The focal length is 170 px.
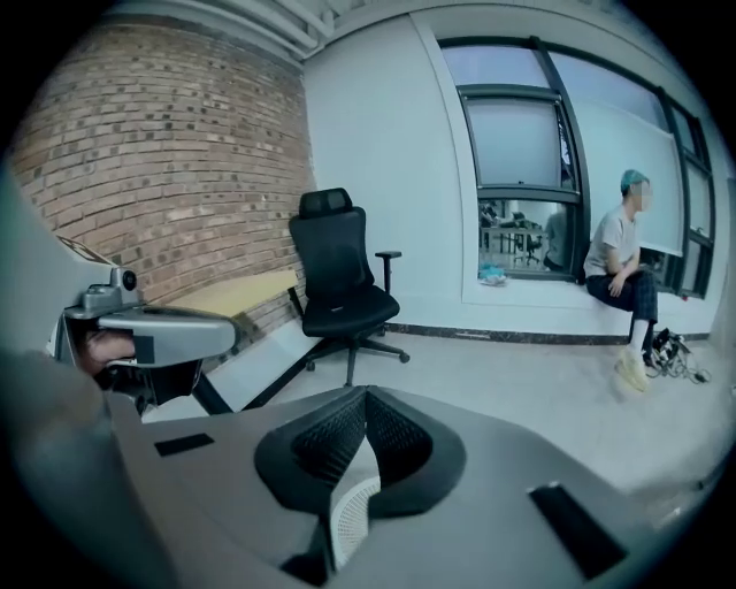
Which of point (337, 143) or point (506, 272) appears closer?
point (337, 143)

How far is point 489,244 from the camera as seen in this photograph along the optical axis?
1.236 metres

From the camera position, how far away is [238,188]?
2.346 ft

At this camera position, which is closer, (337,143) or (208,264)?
(208,264)

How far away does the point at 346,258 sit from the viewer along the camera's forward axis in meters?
1.158

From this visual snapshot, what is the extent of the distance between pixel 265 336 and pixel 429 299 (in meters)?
1.128

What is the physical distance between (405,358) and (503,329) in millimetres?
736

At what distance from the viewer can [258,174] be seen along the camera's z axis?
798 mm

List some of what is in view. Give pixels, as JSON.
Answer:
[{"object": "mesh", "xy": [351, 506]}]

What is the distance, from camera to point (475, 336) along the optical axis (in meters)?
1.154

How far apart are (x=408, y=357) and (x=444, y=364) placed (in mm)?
234

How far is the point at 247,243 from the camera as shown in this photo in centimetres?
82.3

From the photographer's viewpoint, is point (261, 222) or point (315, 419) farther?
point (261, 222)

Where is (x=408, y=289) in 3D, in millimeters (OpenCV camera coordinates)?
(302, -82, 1268)

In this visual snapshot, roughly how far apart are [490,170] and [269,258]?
1.704 metres

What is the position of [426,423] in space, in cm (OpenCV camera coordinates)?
(2.5, 5.4, 6.4)

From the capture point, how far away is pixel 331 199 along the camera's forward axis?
3.522ft

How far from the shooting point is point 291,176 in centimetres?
101.7
